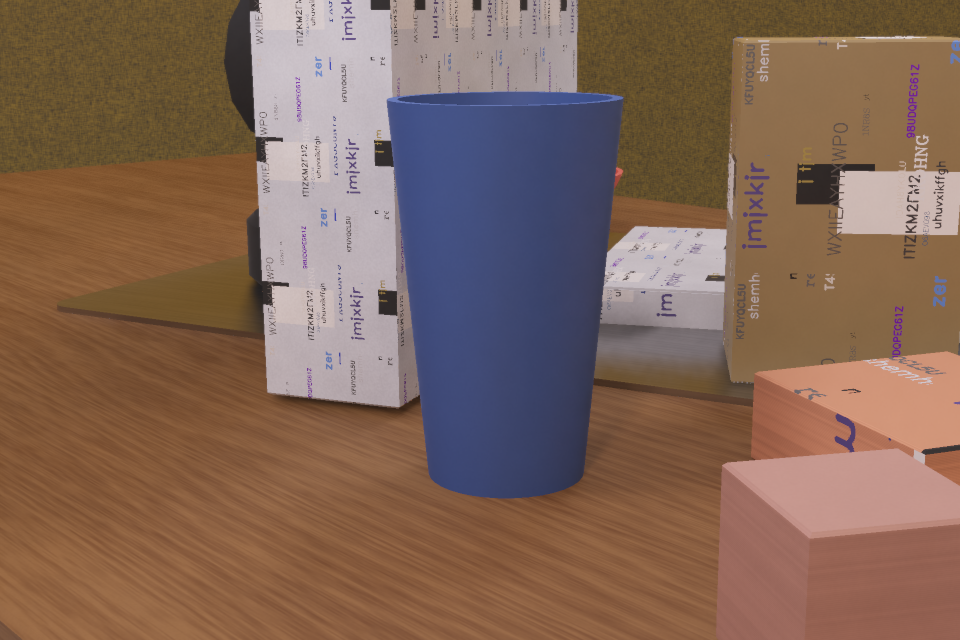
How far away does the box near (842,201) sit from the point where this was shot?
The box near (842,201) is at a depth of 18.0 in.
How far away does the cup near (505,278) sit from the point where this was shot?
The cup near (505,278) is at a depth of 13.9 in.
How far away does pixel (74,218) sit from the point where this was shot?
Pixel (74,218) is at a depth of 35.8 in.
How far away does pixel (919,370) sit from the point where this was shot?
Pixel (919,370) is at a depth of 15.6 in.
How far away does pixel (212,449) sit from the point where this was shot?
Pixel (212,449) is at a depth of 16.4 in.
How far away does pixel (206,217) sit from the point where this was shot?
Pixel (206,217) is at a depth of 35.8 in.
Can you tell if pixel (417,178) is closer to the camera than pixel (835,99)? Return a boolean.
true
